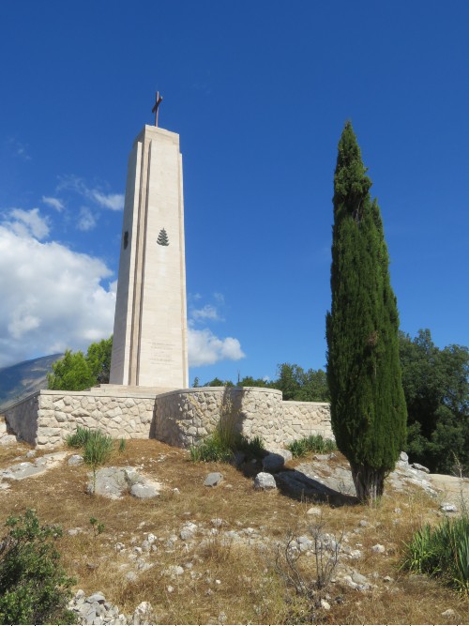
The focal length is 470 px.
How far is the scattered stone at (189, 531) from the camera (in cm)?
746.5
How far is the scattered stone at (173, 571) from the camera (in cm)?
607.8
